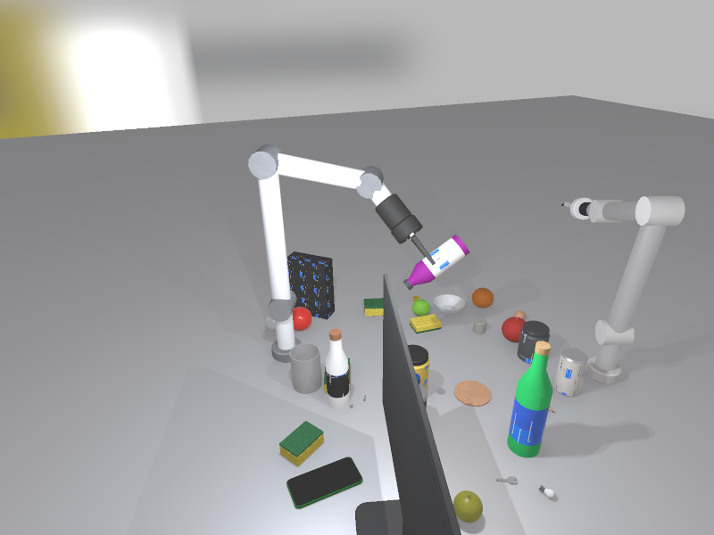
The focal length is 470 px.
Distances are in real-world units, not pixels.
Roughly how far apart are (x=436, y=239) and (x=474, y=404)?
3.629ft

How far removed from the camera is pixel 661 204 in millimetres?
1064

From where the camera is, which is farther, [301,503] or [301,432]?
[301,432]

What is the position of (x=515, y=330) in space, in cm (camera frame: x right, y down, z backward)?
(49.6, 19.7, -147.6)

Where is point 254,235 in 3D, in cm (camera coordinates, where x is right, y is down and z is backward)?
(-50.6, -15.7, -233.3)

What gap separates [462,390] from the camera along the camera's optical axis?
4.331ft

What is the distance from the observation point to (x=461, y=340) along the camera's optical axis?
1.534 meters

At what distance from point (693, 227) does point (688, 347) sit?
1.133 metres

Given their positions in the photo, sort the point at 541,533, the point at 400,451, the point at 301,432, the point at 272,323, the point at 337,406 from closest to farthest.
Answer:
the point at 400,451
the point at 541,533
the point at 301,432
the point at 337,406
the point at 272,323

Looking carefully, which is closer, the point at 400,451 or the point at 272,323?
the point at 400,451

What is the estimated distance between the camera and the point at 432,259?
1.252 m

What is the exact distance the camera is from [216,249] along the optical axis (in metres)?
2.201

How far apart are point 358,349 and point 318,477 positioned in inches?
19.25

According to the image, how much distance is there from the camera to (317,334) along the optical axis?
1.576 meters

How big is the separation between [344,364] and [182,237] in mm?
1448

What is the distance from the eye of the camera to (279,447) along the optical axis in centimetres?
112.4

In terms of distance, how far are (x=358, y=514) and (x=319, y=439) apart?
0.210m

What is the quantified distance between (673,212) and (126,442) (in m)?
1.413

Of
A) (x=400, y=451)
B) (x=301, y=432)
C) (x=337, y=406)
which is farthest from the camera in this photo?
(x=337, y=406)

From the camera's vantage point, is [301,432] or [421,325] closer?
[301,432]

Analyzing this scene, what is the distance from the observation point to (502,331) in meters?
1.519

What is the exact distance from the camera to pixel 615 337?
50.16 inches

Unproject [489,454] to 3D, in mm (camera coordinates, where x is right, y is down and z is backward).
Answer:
(317, 447, -1127)
